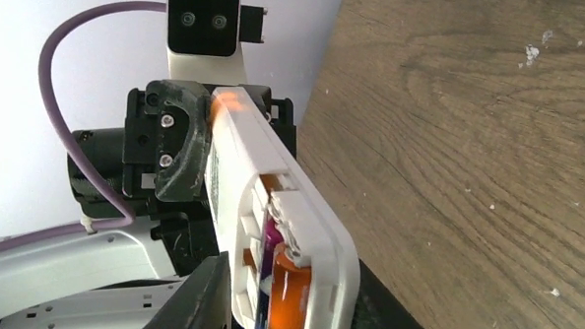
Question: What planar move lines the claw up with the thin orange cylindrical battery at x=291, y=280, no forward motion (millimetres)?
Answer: left 0 mm; up 16 mm

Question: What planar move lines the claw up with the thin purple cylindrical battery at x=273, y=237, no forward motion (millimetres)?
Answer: left 4 mm; up 16 mm

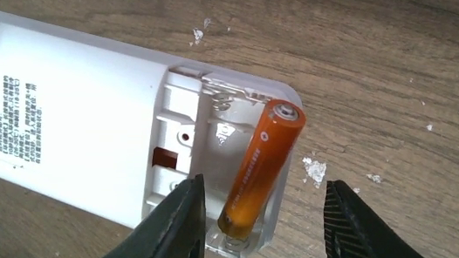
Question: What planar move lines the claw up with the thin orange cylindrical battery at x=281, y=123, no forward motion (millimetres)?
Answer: right 2 mm; up 24 mm

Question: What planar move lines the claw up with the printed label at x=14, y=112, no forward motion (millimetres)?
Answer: left 81 mm; up 17 mm

